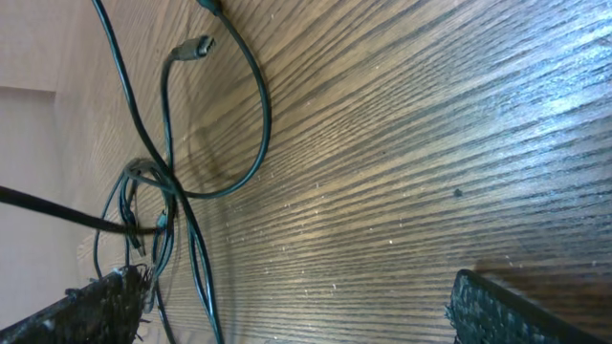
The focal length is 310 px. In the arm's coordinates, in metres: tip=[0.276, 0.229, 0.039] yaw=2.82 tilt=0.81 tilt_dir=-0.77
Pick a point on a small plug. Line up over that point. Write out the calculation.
Small plug: pixel (194, 49)
Spot straight below the gripper: (387, 243)
Offset right in the picture ≈ -0.155 m
Offset up in the picture ≈ 0.108 m
Picture right, in the arm's axes = (cos(yaw), sin(yaw)) = (cos(2.82), sin(2.82)) = (-0.949, 0.316)
Picture up, in the arm's axes = (-sin(yaw), cos(yaw)) = (-0.316, -0.949)
Move = offset right * picture right + offset up * picture up = -0.155 * (-0.949, 0.316) + 0.108 * (-0.316, -0.949) = (0.113, -0.151) m
New position = tip + move = (0.276, 0.229) + (0.113, -0.151) = (0.389, 0.078) m
Distance to move = sqrt(0.113^2 + (-0.151)^2) = 0.189 m
Lined up to begin with (within 0.02 m)? 0.189 >= 0.02, so no
